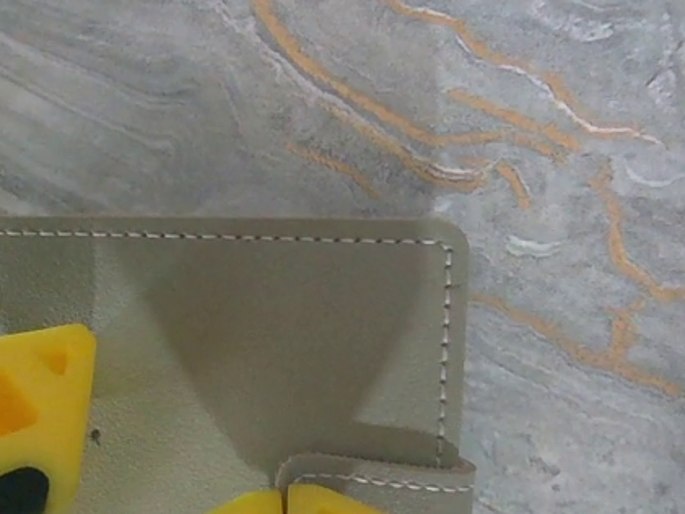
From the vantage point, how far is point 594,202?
109 millimetres

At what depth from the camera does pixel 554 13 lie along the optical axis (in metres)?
0.11

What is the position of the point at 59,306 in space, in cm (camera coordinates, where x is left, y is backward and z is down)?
(4.8, -10.2, 0.8)

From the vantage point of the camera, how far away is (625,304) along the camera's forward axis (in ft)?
0.36

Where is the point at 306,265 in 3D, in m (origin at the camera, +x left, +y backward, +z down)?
(0.006, -0.097, 0.001)

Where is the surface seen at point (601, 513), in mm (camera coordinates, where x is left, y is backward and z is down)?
(-45, -113, 45)

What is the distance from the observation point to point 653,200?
0.11 meters

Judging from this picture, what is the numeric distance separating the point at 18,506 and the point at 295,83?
0.259ft

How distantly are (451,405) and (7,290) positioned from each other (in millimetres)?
76

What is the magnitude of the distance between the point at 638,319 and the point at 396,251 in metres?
0.04

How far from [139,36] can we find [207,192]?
0.100ft

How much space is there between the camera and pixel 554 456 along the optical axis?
0.11 m

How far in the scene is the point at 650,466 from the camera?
0.11m

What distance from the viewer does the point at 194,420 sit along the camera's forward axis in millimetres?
102

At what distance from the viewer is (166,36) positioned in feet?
0.36

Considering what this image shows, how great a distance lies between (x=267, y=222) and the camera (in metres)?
0.10

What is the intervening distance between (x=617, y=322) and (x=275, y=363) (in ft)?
0.19

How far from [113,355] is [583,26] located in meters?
0.09
